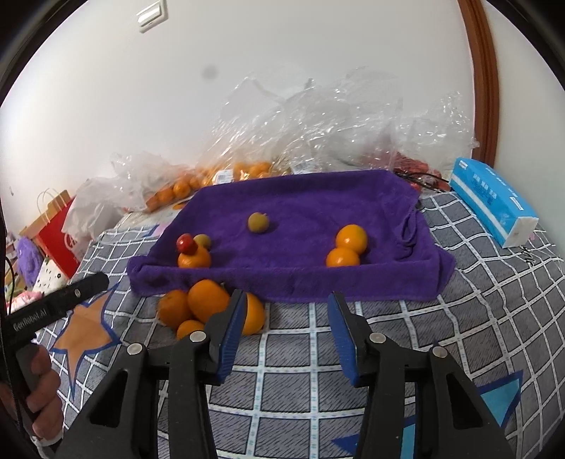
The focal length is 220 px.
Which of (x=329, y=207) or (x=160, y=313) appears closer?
(x=160, y=313)

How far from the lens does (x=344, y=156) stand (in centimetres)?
33.4

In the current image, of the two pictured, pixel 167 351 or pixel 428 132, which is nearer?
pixel 167 351

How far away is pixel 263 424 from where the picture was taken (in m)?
0.113

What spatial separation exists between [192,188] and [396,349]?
1.626 ft

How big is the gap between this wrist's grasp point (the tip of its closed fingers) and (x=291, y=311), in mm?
69

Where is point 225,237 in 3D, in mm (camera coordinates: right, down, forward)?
(-83, -5, 293)

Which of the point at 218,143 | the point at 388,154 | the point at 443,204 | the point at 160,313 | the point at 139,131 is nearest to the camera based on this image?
the point at 160,313

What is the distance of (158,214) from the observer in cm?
40.7

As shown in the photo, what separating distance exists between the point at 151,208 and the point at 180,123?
0.720ft

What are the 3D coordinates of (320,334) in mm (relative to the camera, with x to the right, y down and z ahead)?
(29, 80, 171)

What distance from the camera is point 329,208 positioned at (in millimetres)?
306

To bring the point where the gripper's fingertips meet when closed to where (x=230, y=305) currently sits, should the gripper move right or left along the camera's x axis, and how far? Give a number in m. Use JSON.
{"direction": "left", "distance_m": 0.028}

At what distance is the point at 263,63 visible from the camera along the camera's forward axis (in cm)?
34.7

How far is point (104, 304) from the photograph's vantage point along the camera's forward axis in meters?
0.222

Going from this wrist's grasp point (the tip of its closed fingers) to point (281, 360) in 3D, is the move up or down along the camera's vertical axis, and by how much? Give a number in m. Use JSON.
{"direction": "down", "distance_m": 0.060}

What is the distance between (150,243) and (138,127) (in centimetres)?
36.8

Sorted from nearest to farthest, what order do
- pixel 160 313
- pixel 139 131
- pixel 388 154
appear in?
pixel 160 313, pixel 388 154, pixel 139 131

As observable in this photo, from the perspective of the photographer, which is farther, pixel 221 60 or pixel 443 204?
pixel 221 60

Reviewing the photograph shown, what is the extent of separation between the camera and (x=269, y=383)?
142 mm

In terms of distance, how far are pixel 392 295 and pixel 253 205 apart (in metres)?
0.253

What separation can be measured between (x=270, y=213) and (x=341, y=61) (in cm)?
36.3

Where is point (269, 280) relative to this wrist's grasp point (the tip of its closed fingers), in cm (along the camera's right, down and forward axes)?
(-1.5, -0.2, 6.0)

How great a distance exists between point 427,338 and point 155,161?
515mm

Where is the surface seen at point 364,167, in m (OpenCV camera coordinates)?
(0.132, -0.123, 0.340)

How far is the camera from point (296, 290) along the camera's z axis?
190 millimetres

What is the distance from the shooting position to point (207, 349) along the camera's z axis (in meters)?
0.071
